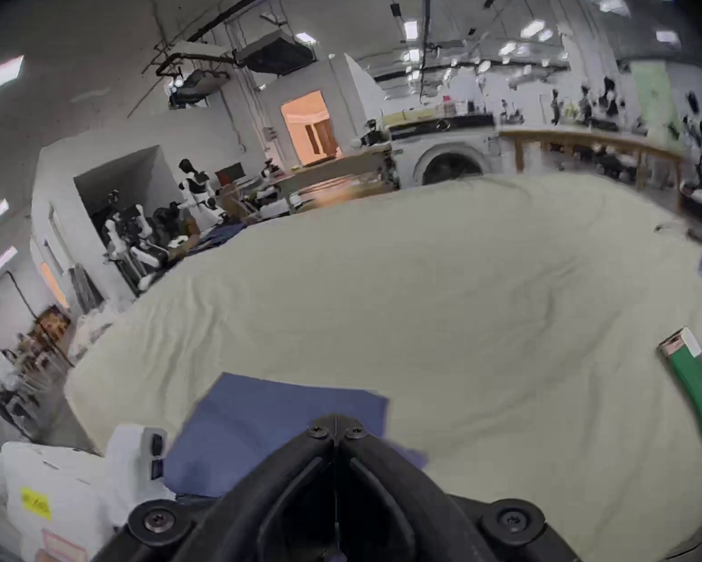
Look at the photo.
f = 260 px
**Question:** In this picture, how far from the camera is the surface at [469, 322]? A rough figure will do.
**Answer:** 0.3 m

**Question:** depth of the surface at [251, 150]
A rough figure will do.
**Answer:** 5.3 m

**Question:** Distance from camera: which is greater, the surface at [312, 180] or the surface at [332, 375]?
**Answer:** the surface at [312, 180]

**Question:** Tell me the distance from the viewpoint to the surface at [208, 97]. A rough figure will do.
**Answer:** 4.6 m

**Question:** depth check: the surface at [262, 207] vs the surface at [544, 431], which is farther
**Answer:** the surface at [262, 207]

